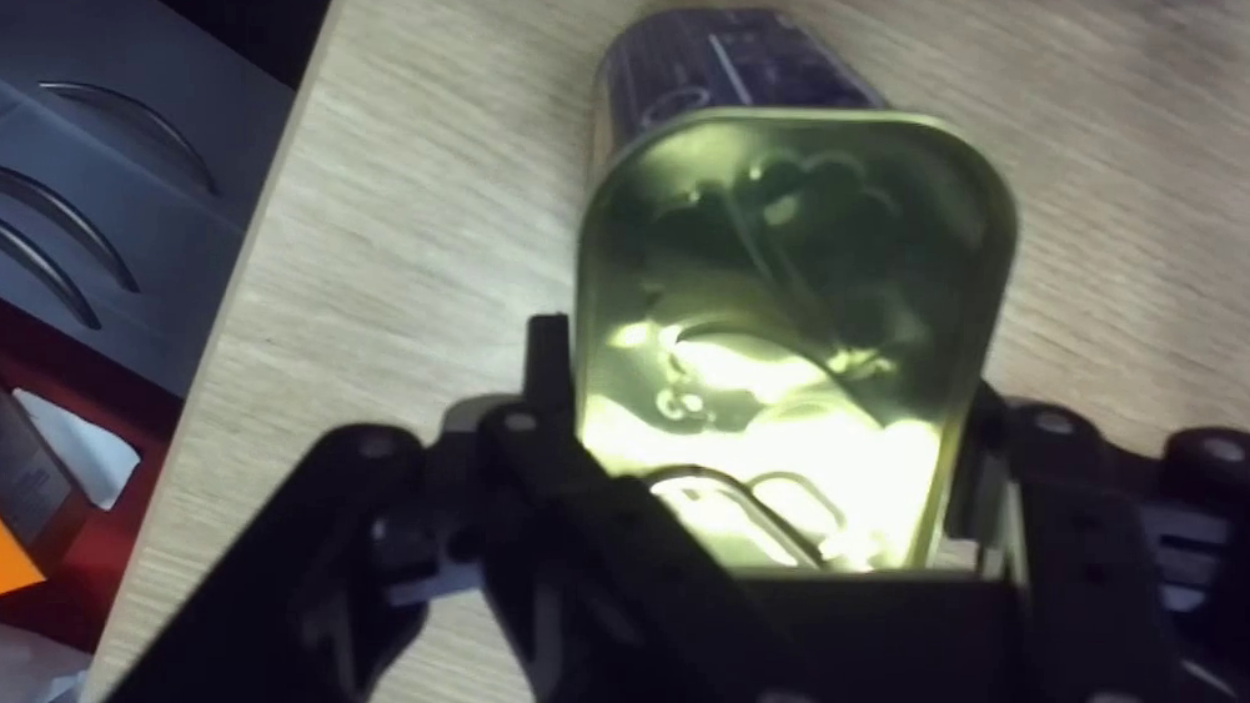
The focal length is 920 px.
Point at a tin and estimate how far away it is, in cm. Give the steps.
Pixel: (796, 251)
Endpoints: (578, 268), (993, 321)
Size in the image = √((993 - 578)² + (321 - 268)²) = 418 px
True size ≈ 5.9 cm
Distance from the camera = focal length × true size / size in the image = 920 × 5.9 / 418 = 13.0 cm
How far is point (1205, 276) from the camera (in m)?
0.232
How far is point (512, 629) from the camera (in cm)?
11.7
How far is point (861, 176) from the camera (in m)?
0.126
